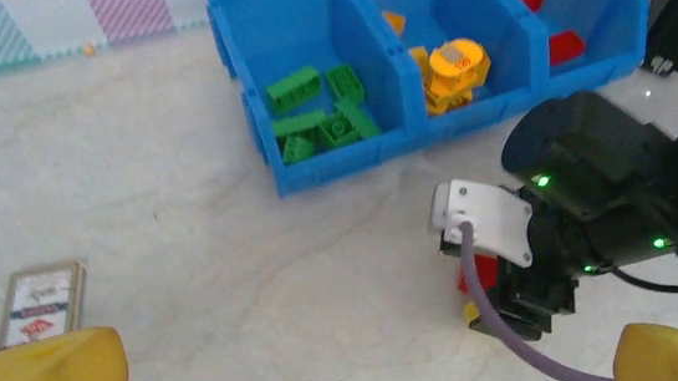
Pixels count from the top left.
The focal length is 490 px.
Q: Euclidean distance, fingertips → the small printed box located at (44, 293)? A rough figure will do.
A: 18 inches
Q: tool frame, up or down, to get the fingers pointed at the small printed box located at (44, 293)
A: down
